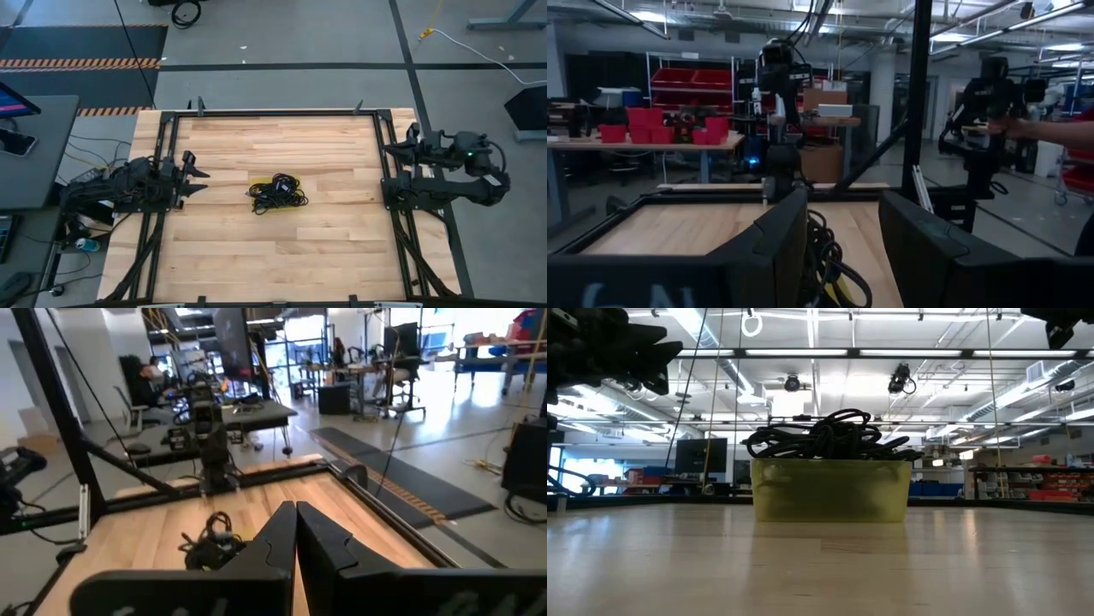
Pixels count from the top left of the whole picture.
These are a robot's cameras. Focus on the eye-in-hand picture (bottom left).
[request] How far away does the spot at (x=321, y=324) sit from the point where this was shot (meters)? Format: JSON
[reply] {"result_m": 5.718}
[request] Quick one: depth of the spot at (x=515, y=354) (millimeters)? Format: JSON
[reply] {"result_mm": 5347}
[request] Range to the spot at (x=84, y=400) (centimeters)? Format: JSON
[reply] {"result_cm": 508.9}
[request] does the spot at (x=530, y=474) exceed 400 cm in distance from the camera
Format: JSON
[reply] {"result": false}
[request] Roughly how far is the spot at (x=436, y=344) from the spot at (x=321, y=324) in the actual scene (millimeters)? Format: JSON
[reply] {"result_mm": 2394}
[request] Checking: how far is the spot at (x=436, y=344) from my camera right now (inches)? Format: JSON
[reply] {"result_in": 223.5}
